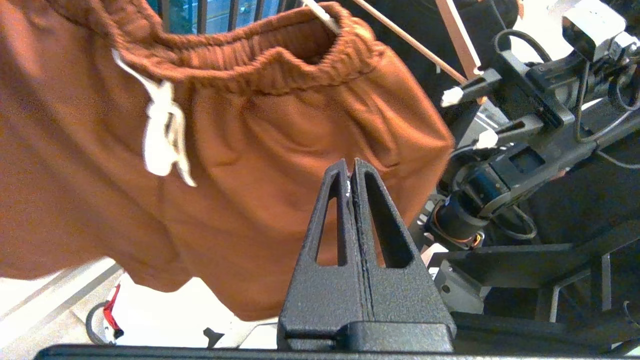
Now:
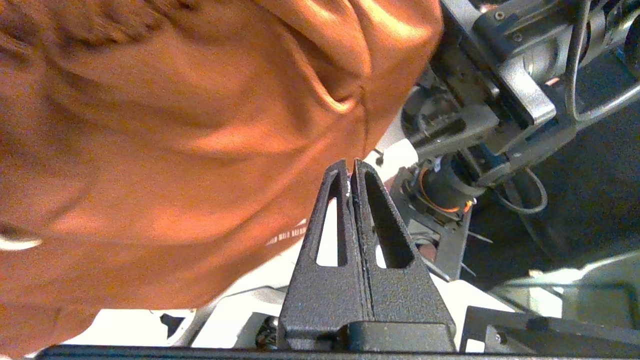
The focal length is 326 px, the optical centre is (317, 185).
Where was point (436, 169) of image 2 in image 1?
[446, 203]
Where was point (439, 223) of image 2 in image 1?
[451, 252]
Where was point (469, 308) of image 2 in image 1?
[432, 256]
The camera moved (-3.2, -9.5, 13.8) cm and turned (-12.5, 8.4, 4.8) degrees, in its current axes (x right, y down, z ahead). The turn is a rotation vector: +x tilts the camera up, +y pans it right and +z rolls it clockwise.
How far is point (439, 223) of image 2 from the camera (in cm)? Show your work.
In image 1: (451, 252)
Lens distortion: small
Corrected for the turn = (451, 252) rotated by (12.5, -8.4, -4.8) degrees = (398, 170)
Parallax in y = 170 - 223 = -53 px
Pixels from centre = 170 - 185 = -15 px
Depth = (focal length * move down - pixels from centre * move ahead) / parallax = (326 * (-9.5) - (-15) * 13.8) / (-53) = (-3097 - (-207)) / (-53) = -2890 / (-53) = 54.5 cm
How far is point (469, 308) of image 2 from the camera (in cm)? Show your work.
In image 1: (432, 256)
Lens distortion: small
Corrected for the turn = (432, 256) rotated by (12.5, -8.4, -4.8) degrees = (381, 175)
Parallax in y = 175 - 308 = -133 px
Pixels from centre = 175 - 185 = -10 px
Depth = (focal length * move down - pixels from centre * move ahead) / parallax = (326 * (-9.5) - (-10) * 13.8) / (-133) = (-3097 - (-138)) / (-133) = -2959 / (-133) = 22.2 cm
